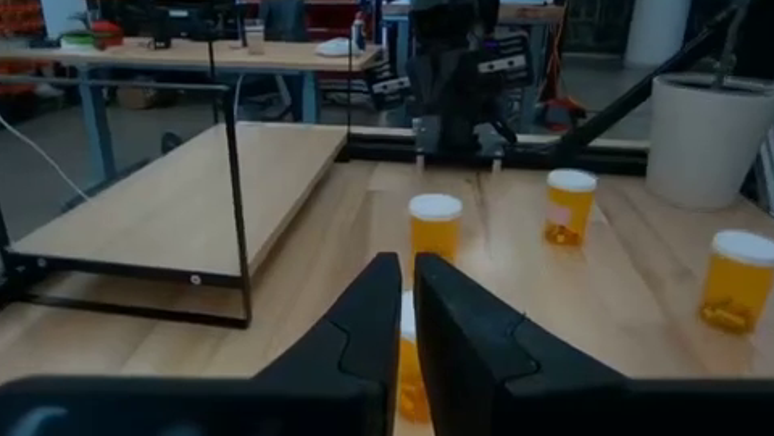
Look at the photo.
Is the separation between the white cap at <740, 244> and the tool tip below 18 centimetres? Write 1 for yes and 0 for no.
0
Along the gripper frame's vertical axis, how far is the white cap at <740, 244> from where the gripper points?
11.3 centimetres down
